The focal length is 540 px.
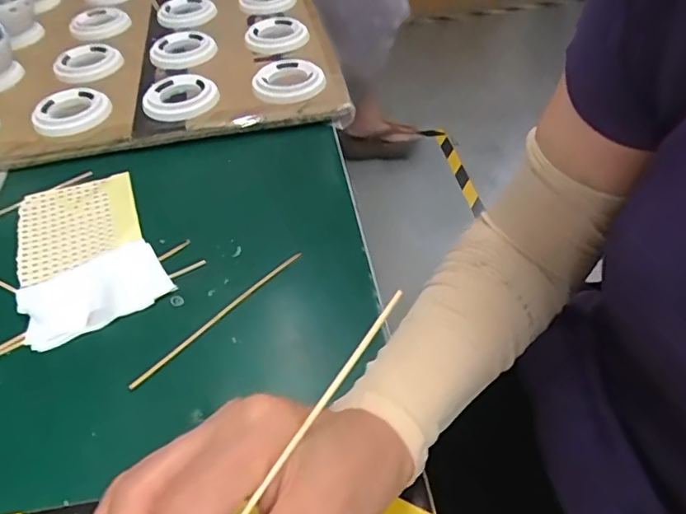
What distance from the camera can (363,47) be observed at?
1.370m

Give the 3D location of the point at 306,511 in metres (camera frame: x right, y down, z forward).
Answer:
(-0.012, 0.086, 0.184)

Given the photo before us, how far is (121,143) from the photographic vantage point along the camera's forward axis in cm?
50.3

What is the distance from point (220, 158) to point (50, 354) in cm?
24.1

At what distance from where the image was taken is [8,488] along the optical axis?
28.6 cm

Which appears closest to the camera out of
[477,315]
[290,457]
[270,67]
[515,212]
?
[290,457]

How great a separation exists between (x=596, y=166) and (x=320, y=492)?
0.215 metres

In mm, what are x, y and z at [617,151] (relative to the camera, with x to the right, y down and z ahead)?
(141, -54, 279)

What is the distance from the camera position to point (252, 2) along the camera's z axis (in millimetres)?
711

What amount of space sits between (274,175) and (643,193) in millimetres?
418

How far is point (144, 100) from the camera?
528mm

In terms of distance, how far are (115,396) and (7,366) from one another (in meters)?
0.083

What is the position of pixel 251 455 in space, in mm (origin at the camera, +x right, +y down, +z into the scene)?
(-31, 67, 181)

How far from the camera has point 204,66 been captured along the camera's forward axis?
24.06 inches

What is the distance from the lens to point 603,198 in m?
0.289

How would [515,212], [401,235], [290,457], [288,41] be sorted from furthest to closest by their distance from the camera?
[401,235] > [288,41] > [515,212] > [290,457]

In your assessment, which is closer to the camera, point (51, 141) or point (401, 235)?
point (51, 141)

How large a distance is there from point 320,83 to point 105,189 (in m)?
0.225

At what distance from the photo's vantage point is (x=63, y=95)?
0.559 m

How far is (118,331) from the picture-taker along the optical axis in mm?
360

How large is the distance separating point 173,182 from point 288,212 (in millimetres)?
184

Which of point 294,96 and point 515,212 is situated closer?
point 515,212

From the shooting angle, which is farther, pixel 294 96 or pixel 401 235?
pixel 401 235
